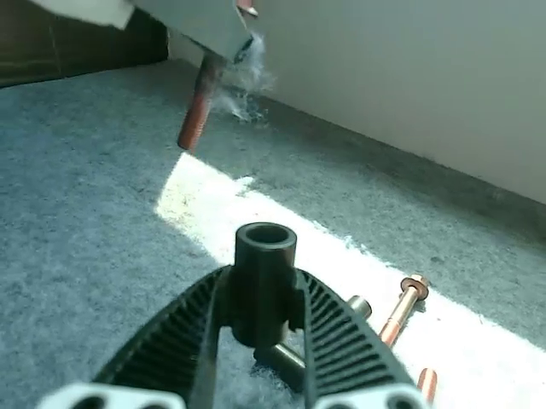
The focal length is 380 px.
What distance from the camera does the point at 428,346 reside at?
251mm

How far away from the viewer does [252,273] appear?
0.367 ft

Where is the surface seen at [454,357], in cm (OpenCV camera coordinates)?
(10.9, 9.7, 24.5)

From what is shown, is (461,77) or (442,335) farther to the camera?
(461,77)

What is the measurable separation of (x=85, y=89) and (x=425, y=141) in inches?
18.85

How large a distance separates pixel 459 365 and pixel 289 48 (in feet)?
1.492

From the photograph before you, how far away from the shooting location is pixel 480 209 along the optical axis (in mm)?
392

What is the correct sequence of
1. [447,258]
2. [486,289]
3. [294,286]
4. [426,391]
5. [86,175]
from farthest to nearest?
[86,175] → [447,258] → [486,289] → [426,391] → [294,286]

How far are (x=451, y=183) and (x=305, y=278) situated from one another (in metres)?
0.362

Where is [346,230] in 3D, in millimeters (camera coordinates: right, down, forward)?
(57, 23, 344)

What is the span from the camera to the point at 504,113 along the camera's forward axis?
0.403 metres

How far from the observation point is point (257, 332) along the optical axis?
0.384ft

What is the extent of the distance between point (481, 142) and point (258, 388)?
0.361 m

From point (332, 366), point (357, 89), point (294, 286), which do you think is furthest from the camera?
point (357, 89)

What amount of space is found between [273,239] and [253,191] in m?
0.258

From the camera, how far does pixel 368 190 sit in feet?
1.324

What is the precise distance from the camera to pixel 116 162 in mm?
406

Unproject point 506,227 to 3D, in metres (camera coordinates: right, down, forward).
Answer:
(0.214, 0.021, 0.370)

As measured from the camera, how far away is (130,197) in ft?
1.171

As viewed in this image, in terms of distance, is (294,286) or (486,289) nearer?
(294,286)

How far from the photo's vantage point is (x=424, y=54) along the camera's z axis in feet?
1.417

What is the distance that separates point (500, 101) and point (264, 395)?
1.211 feet

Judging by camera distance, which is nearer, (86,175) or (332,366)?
(332,366)
